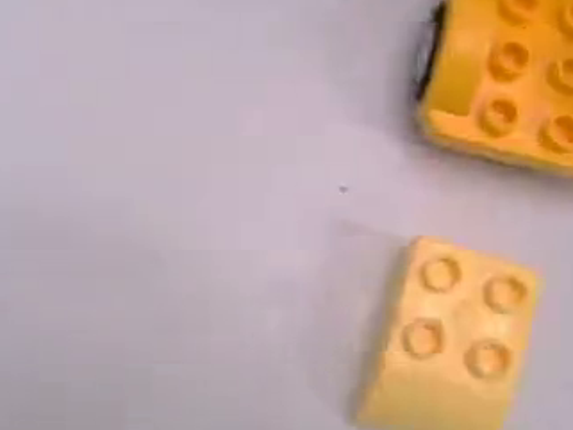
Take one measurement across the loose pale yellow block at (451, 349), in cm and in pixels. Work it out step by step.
Actual size ≈ 3.4 cm
Opposite edges: (380, 327), (521, 371)
Size in pixels = √((521 − 380)² + (371 − 327)²) = 148 px
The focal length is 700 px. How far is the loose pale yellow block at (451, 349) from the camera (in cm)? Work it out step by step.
Depth = focal length × actual size ÷ size in pixels = 700 × 3.4 ÷ 148 = 16.1 cm
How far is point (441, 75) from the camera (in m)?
0.170
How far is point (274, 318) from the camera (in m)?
0.183
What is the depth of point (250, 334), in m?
0.182
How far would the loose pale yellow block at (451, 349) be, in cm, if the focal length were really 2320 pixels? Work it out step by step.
Depth = focal length × actual size ÷ size in pixels = 2320 × 3.4 ÷ 148 = 53.3 cm
